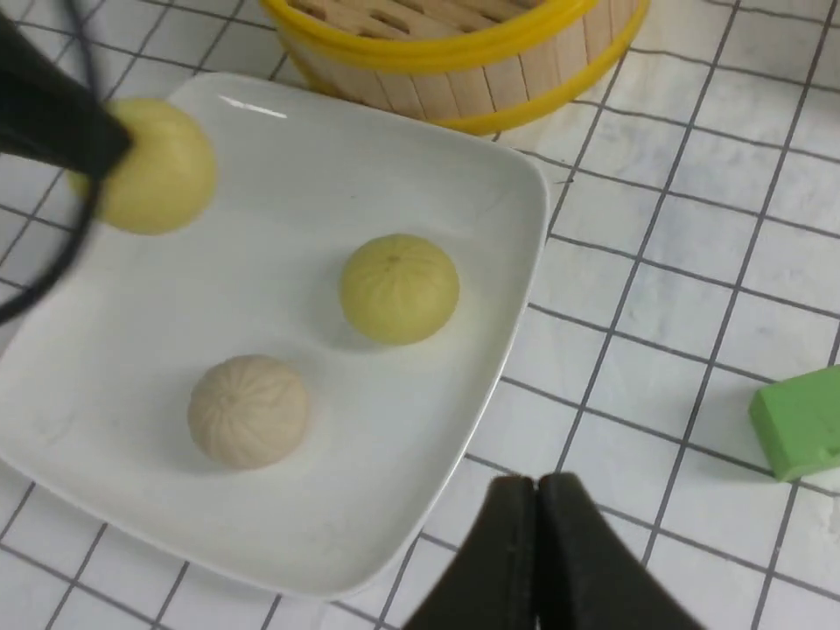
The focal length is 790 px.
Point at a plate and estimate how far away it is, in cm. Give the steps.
Location: (341, 173)
Endpoints: (160, 547), (378, 111)
Span in the image = √((378 − 160)² + (547 − 111)²) = 487 px
Actual span ≈ 23.8 cm
Distance = focal length × actual span / span in the image = 790 × 23.8 / 487 = 38.6 cm
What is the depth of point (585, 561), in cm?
8.9
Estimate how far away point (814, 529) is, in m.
0.328
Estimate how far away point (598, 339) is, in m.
0.375
